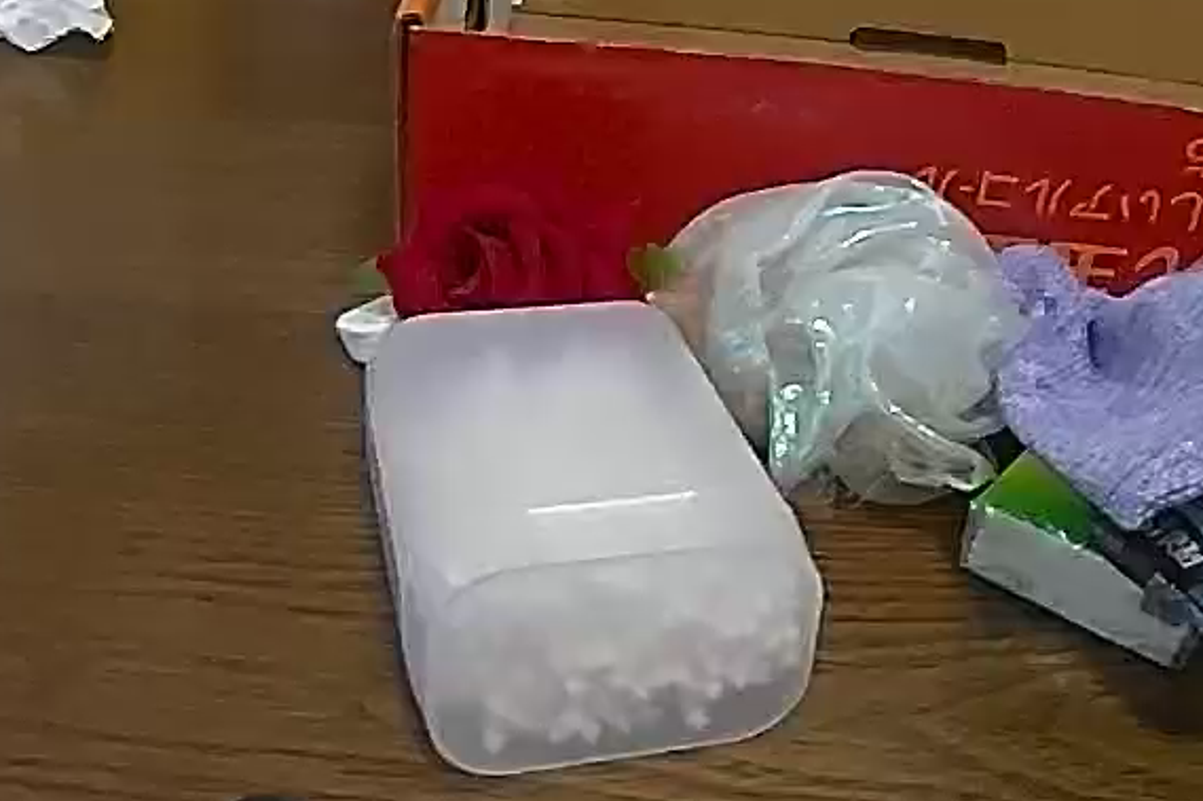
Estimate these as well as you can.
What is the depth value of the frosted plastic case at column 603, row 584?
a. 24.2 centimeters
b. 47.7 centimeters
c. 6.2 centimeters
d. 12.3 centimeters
a
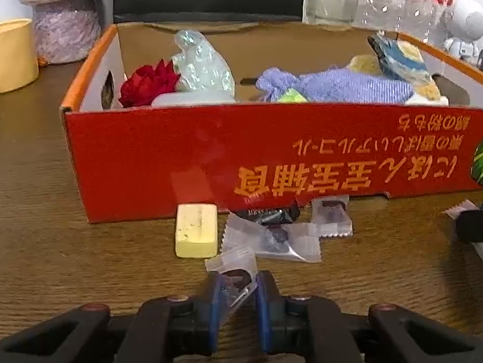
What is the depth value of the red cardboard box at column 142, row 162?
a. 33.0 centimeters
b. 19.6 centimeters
b
